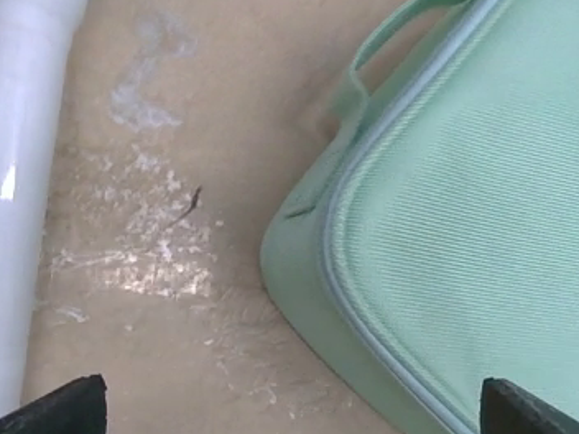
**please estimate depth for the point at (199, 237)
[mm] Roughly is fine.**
Approximately 296 millimeters.

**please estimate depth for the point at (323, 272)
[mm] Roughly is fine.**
Approximately 219 millimeters.

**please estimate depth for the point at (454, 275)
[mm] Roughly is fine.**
Approximately 232 millimeters.

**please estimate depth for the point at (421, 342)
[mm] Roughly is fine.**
Approximately 225 millimeters.

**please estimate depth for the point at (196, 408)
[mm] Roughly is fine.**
Approximately 284 millimeters.

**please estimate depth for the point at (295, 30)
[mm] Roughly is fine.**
Approximately 328 millimeters.

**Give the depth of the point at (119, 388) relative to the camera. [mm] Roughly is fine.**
Approximately 274 millimeters.

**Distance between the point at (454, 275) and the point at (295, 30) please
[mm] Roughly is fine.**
Approximately 159 millimeters.

